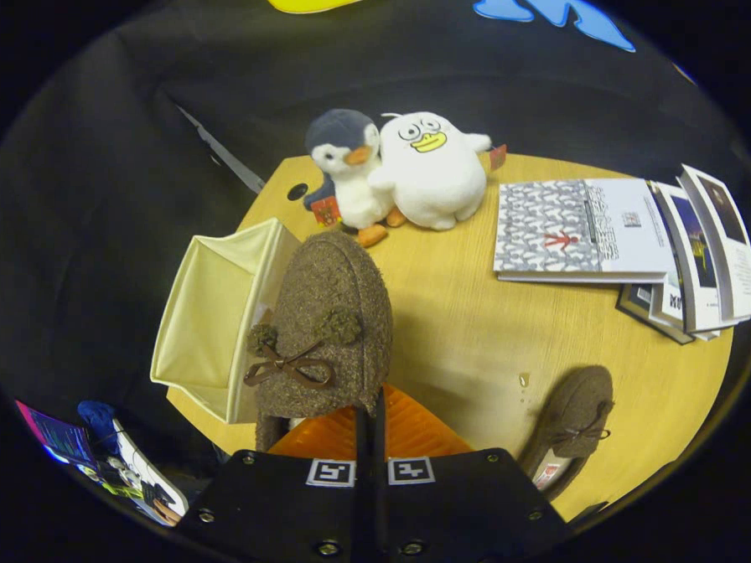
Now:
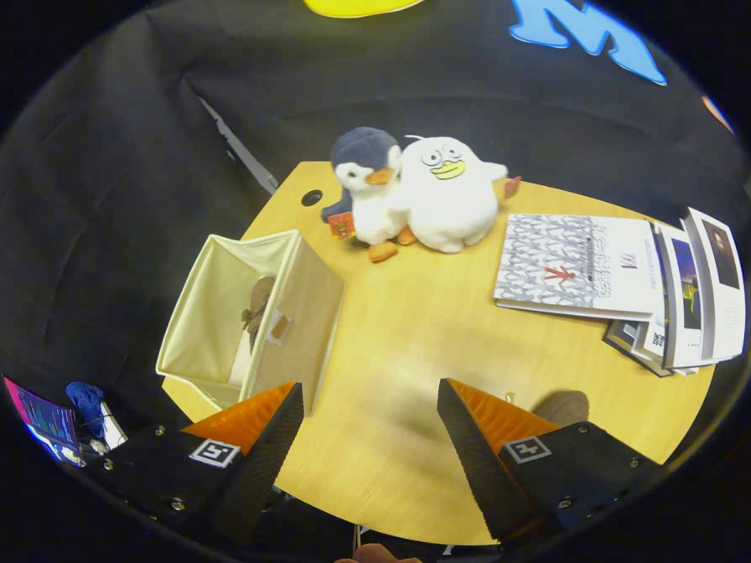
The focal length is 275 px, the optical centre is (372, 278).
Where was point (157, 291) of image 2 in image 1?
[155, 304]
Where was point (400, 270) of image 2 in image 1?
[392, 252]
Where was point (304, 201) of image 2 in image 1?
[290, 196]
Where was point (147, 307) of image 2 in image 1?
[147, 319]
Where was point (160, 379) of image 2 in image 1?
[163, 390]
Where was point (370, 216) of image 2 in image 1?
[353, 198]
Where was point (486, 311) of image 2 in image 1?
[487, 286]
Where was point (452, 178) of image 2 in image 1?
[433, 150]
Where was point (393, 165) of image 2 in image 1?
[370, 143]
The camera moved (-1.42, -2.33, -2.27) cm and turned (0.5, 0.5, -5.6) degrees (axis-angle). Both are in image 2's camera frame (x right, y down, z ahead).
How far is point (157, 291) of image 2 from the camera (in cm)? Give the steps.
Same point in image 1: (155, 304)
Lens distortion: too large to triangulate
Depth ≈ 76.3 cm
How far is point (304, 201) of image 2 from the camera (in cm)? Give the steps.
Same point in image 1: (290, 196)
Lens distortion: too large to triangulate
Depth ≈ 64.2 cm
